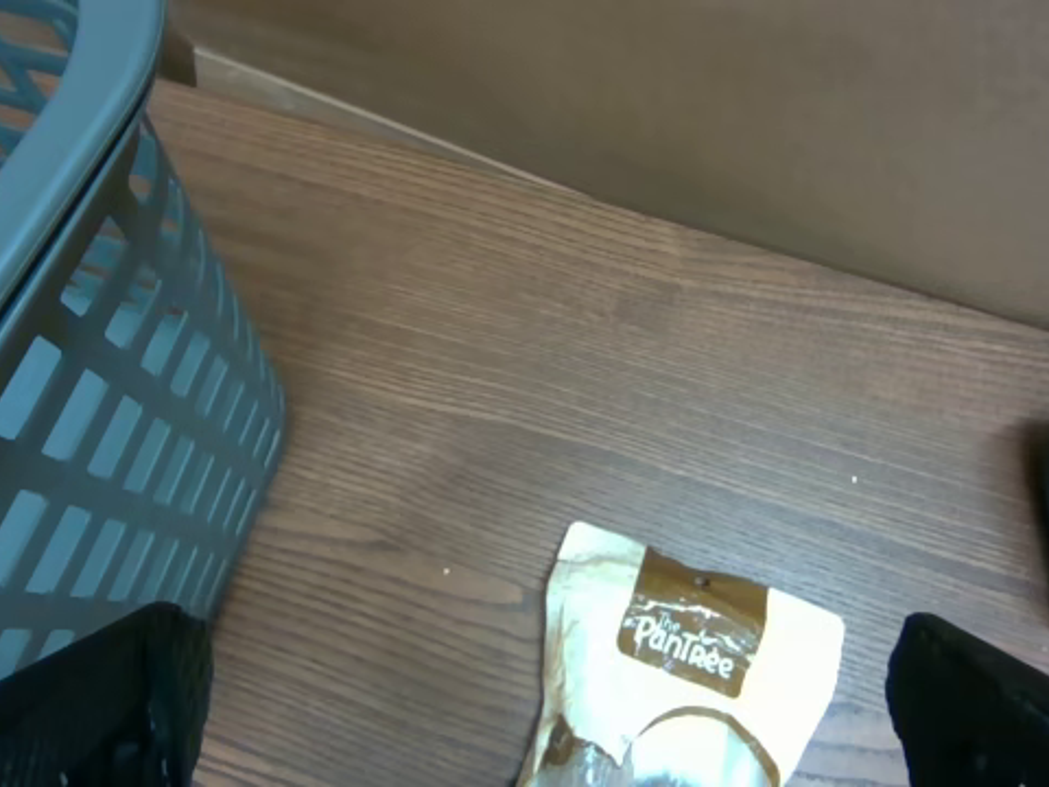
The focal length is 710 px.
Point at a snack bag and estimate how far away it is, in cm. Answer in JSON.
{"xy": [693, 656], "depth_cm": 35.7}
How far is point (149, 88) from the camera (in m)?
0.161
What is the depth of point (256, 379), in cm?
32.9
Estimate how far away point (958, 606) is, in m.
0.387
